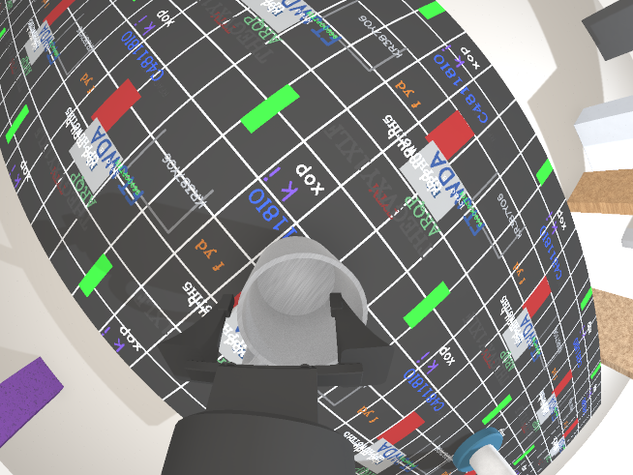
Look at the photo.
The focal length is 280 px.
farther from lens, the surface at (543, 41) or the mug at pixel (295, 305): surface at (543, 41)
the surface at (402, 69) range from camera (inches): 10.0
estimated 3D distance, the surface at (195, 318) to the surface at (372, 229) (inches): 7.6
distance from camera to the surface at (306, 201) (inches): 10.1
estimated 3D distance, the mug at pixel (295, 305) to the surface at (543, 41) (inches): 90.0
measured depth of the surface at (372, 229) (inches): 10.4
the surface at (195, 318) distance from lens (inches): 10.0
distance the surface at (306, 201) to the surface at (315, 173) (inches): 1.1
